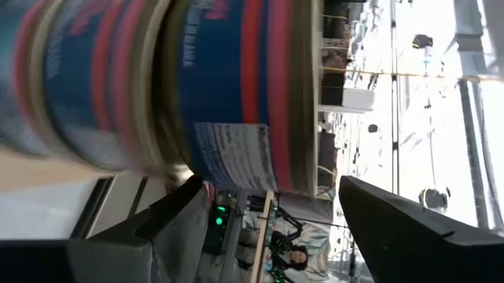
What is the two-direction offset between the gripper axis and the tins at column 181, row 86?
(a) left by 32mm, up by 45mm (b) right by 32mm, down by 45mm (c) left by 32mm, down by 45mm (d) right by 32mm, up by 45mm
Answer:
a
how far away is the tins at column 181, row 86 from the camera in this shot
(a) 40mm (b) 72mm
Answer:
b
